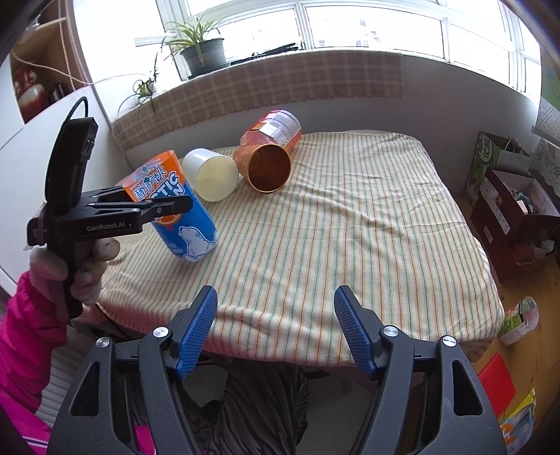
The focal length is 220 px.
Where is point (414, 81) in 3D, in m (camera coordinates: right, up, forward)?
(0.344, 0.378, 0.354)

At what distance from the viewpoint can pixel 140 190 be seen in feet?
0.572

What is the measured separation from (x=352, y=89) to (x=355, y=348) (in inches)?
21.42

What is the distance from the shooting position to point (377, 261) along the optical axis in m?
0.201

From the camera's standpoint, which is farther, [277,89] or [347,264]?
[277,89]

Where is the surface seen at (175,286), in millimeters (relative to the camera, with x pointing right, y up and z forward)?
(-121, -64, 235)

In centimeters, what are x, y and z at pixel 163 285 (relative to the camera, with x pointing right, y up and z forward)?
(-14.1, -6.5, 23.9)

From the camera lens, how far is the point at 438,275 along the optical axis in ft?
0.555

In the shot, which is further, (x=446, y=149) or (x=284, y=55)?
(x=446, y=149)

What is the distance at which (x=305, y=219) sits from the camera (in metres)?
0.265

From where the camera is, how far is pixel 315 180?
31.8 centimetres

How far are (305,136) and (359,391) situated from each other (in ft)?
2.647

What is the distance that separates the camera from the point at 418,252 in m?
0.193

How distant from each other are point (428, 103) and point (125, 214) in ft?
2.165

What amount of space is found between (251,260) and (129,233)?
134 millimetres

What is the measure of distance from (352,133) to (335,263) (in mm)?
312

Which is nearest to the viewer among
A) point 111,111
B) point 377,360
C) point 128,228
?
point 377,360

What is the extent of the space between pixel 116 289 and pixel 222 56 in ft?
2.269

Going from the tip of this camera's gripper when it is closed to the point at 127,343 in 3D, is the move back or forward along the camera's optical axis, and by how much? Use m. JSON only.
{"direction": "back", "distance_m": 0.064}

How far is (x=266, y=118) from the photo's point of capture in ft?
1.117

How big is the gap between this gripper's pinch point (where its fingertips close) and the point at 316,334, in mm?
69

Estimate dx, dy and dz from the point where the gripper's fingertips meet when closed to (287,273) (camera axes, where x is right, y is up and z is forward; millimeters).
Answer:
(11, -4, 90)

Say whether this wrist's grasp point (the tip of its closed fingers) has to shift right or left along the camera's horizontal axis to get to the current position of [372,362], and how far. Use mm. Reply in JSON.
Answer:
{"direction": "right", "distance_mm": 34}

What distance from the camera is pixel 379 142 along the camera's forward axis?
0.343 meters

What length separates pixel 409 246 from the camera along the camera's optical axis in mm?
201

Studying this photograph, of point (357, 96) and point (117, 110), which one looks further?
point (117, 110)

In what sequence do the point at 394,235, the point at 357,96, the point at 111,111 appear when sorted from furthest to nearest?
the point at 111,111
the point at 357,96
the point at 394,235
